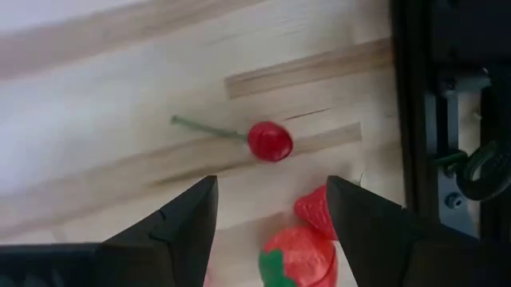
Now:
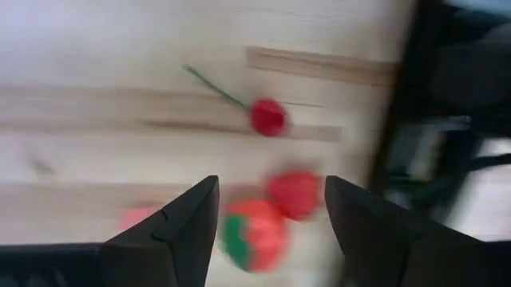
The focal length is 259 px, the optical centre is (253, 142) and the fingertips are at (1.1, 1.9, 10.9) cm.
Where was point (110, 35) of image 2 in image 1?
[96, 114]
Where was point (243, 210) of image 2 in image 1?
[278, 243]
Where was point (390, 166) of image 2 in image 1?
[428, 148]
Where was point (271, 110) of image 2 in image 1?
[267, 133]
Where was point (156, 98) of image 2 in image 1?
[155, 158]
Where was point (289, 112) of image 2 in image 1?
[290, 127]
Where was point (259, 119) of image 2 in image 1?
[259, 146]
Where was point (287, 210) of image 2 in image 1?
[324, 231]
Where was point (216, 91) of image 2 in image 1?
[209, 132]
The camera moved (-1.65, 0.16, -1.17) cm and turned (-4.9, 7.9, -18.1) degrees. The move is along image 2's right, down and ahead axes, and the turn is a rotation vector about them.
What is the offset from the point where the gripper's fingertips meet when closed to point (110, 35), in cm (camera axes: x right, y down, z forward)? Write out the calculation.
Match in image 1: (96, 114)
Lens distortion: small
Corrected for the turn = (96, 114) rotated by (4.9, -7.9, 18.1) degrees = (62, 28)
Parallax in x = 62 - 110 = -48 px
Pixels from centre = 62 - 253 = -191 px
Depth = (focal length · move right - pixels from centre · move ahead) / parallax = (259 · (-1.65) - (-191) · (-1.17)) / (-48) = (-427.35 - 223.47) / (-48) = -650.82 / (-48) = 13.6 cm
Right of the camera = (x - centre x) · depth / focal length = (110 - 253) · 13.6 / 259 = -7.5 cm
Down from the camera = (y - centre y) · depth / focal length = (35 - 142) · 13.6 / 259 = -5.6 cm
Offset = (right, down, depth) - fingertips = (-7.5, -5.6, 13.6) - (1.1, 1.9, 10.9) = (-8.6, -7.5, 2.7) cm
Is that point where the fingertips would close? no
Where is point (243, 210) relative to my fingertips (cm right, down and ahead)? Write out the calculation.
Match in image 1: (278, 243)
Lens distortion: small
Corrected for the turn = (278, 243) rotated by (4.9, -7.9, 18.1) degrees = (214, 216)
Parallax in x = 214 - 243 = -29 px
Pixels from centre = 214 - 253 = -39 px
Depth = (focal length · move right - pixels from centre · move ahead) / parallax = (259 · (-1.65) - (-39) · (-1.17)) / (-29) = (-427.35 - 45.63) / (-29) = -472.98 / (-29) = 16.3 cm
Right of the camera = (x - centre x) · depth / focal length = (243 - 253) · 16.3 / 259 = -0.6 cm
Down from the camera = (y - centre y) · depth / focal length = (210 - 142) · 16.3 / 259 = 4.3 cm
Offset = (right, down, depth) - fingertips = (-0.6, 4.3, 16.3) - (1.1, 1.9, 10.9) = (-1.7, 2.4, 5.4) cm
Is that point where the fingertips would close? no
